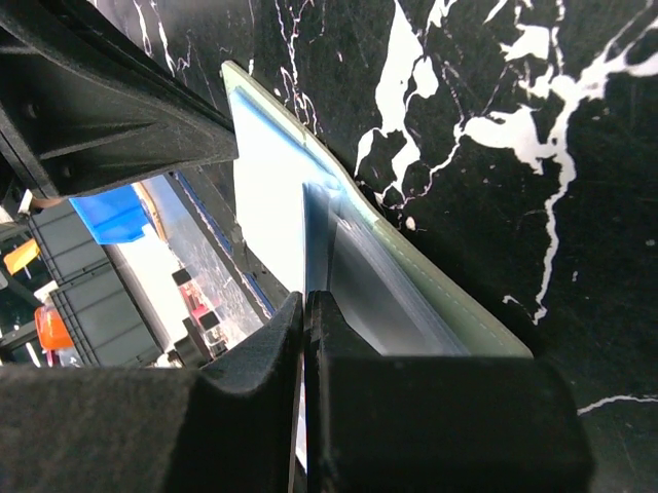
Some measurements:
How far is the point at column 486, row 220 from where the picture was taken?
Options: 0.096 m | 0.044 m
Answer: 0.096 m
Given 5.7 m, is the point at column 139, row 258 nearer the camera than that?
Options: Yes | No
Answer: Yes
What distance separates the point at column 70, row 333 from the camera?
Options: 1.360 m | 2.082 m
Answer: 2.082 m
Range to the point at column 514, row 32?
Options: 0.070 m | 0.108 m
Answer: 0.070 m
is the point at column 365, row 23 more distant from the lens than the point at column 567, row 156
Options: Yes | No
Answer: Yes
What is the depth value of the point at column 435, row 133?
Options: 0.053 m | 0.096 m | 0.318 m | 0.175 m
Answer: 0.096 m
